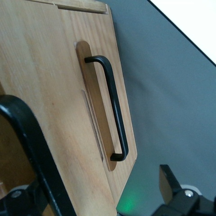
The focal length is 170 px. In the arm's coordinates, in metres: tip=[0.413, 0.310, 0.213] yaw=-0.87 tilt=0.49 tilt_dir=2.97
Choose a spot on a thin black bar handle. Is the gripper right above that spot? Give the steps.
Thin black bar handle: pixel (29, 134)
Going straight down, the gripper lands at: (156, 88)
Error right in the image ≈ -0.026 m
Error up in the image ≈ 0.057 m, after correcting for the viewing angle (in raw pixels, the point is below the landing spot)
Image right, in the arm's axes = (cos(yaw), sin(yaw)) = (cos(-0.87), sin(-0.87)) = (0.645, -0.764)
Image up, in the arm's axes = (-sin(yaw), cos(yaw)) = (0.764, 0.645)
Move = error right × image right + error up × image up = -0.026 × (0.645, -0.764) + 0.057 × (0.764, 0.645) = (0.027, 0.057) m
Goal = tip + move = (0.413, 0.310) + (0.027, 0.057) = (0.440, 0.367) m
Length of the move = √(0.027² + 0.057²) = 0.063 m
Lined up (within 0.02 m)? 0.063 ≥ 0.02, so no
